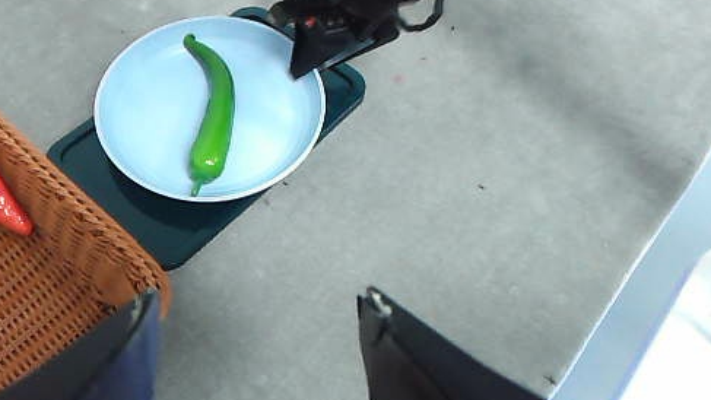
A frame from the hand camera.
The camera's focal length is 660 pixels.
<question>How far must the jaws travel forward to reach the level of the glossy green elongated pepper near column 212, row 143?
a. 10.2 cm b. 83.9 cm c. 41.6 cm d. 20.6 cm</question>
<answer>c</answer>
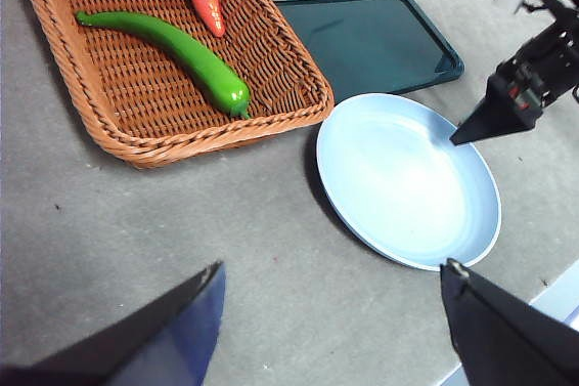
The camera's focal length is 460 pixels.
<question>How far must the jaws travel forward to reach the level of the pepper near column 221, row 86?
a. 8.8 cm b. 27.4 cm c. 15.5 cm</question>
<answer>b</answer>
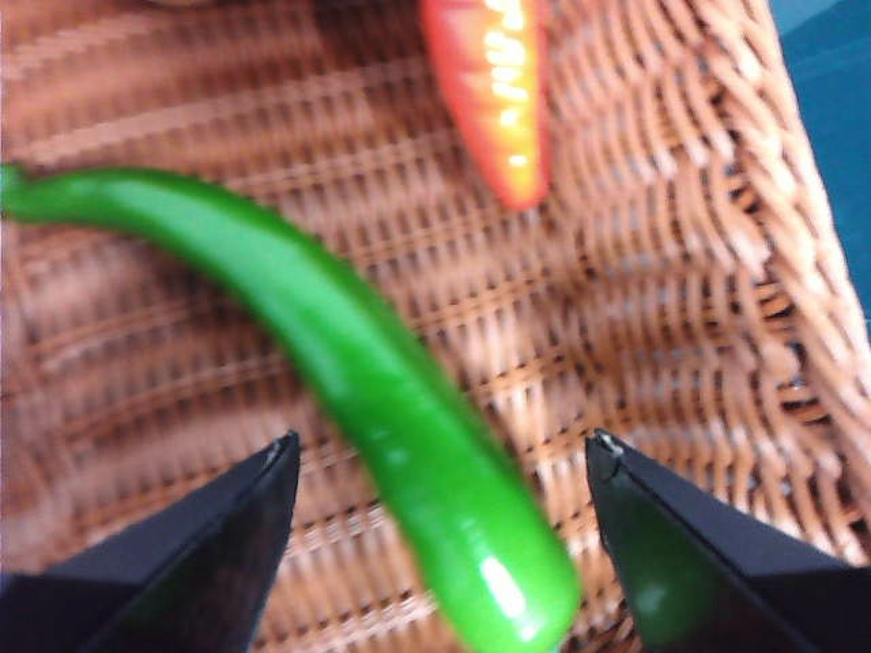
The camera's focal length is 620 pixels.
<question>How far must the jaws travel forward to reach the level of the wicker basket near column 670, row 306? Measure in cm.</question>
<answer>1.7 cm</answer>
